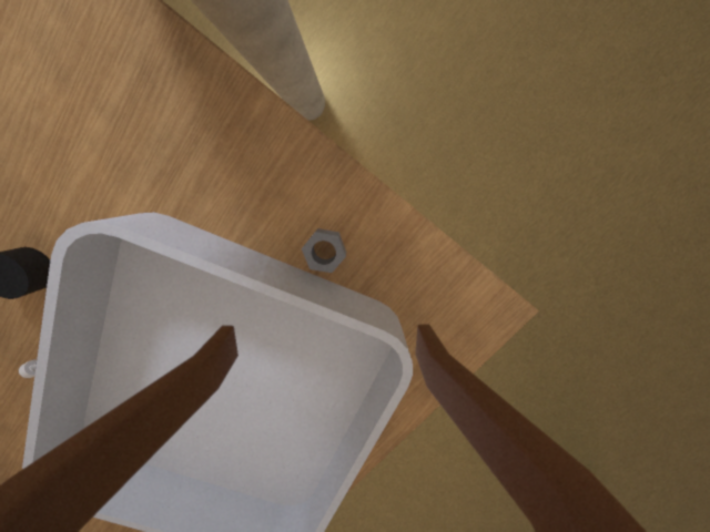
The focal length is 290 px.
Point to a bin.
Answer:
[269, 402]

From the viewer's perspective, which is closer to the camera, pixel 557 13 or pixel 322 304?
pixel 322 304

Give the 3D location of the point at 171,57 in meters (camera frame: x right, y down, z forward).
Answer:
(-0.135, -0.153, 0.214)

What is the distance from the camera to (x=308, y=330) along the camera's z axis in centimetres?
27.6

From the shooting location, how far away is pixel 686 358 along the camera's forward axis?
1002 millimetres

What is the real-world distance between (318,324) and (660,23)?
1123 mm

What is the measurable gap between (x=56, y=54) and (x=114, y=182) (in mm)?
92

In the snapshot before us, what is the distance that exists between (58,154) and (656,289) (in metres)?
1.394

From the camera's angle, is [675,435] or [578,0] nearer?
[578,0]

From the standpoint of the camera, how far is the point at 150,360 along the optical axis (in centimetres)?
28.6

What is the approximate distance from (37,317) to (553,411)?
1.383 metres

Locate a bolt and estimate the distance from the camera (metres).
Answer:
[28, 369], 0.278 metres

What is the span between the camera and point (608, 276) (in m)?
0.916

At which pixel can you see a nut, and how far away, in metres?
(318,261), 0.248 metres

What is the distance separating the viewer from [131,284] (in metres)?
0.262

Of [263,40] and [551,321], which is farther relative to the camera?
[551,321]

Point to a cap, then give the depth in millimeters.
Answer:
(22,272), 238 millimeters

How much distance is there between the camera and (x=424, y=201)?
0.849 metres

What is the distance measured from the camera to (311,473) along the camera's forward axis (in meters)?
0.328

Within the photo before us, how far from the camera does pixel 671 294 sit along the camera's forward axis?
933 millimetres

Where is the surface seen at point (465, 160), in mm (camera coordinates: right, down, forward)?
(309, -297, 817)
